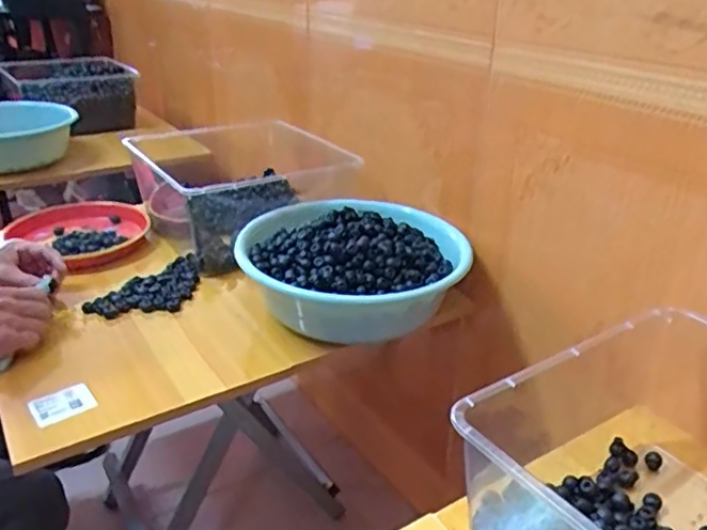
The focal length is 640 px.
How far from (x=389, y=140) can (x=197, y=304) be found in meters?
0.40

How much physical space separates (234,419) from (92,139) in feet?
3.33

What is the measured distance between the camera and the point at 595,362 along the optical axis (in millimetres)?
717

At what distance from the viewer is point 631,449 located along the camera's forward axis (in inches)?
24.78

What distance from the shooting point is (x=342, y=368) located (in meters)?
1.47

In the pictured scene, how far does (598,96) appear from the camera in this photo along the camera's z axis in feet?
2.25

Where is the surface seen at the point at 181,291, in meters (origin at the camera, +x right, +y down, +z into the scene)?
(-0.238, 0.036, 0.883)

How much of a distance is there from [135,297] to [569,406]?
1.874 ft

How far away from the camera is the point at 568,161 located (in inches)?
28.88

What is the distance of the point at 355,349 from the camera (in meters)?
1.46

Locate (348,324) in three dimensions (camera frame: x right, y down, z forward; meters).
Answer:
(-0.006, 0.070, 0.754)

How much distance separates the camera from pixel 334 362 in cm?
146.2

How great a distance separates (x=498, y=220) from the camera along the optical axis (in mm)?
853

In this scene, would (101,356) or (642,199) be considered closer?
(642,199)

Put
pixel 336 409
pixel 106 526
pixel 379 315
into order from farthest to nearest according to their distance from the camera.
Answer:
pixel 336 409
pixel 106 526
pixel 379 315

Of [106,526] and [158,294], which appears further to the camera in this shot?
[106,526]

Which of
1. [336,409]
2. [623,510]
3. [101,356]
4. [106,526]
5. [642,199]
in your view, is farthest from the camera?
[336,409]

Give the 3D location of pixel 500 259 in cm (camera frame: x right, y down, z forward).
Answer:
(19.8, -0.8, 86.2)

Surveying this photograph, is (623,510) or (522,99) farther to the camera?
(522,99)

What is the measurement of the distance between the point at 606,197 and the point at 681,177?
9.1cm

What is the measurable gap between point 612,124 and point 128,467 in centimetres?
99.1

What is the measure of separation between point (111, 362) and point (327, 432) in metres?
0.67

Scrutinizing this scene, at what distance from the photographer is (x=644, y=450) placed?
628 millimetres
